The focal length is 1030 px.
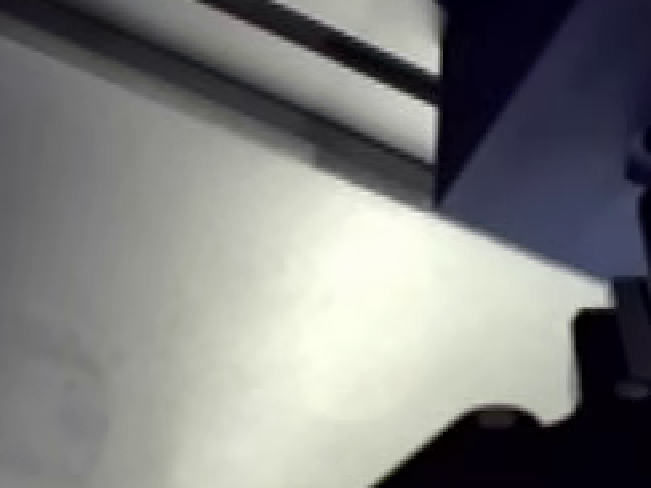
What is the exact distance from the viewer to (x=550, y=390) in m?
0.347

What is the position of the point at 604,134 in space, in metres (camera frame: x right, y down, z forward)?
(0.057, -0.023, 0.205)

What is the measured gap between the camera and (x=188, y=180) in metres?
0.300

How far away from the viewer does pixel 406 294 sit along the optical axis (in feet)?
1.056

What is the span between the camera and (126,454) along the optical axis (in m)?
0.393

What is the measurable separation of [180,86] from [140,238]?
0.181 ft

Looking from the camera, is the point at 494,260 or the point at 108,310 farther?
the point at 108,310

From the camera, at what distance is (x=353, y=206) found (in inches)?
11.84

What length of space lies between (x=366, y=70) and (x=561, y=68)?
98 millimetres

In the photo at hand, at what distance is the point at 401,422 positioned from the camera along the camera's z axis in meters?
0.364

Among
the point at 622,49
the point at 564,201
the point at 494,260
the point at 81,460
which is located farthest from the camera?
the point at 81,460

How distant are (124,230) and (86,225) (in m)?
0.012

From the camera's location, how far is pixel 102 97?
0.927 ft

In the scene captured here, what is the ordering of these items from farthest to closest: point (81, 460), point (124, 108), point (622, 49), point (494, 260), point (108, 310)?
point (81, 460) → point (108, 310) → point (494, 260) → point (124, 108) → point (622, 49)

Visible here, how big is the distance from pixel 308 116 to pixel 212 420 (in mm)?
132

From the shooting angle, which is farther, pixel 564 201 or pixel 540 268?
pixel 540 268

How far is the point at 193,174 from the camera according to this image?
0.979 ft

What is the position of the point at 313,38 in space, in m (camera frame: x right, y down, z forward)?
(-0.004, -0.057, 0.284)

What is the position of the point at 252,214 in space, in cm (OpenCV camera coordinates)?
(-2.2, -0.9, 30.7)

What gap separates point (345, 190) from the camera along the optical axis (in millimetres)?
297

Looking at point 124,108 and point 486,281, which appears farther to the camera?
point 486,281

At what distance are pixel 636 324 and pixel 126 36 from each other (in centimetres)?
18.5

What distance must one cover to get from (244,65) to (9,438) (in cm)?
19.8
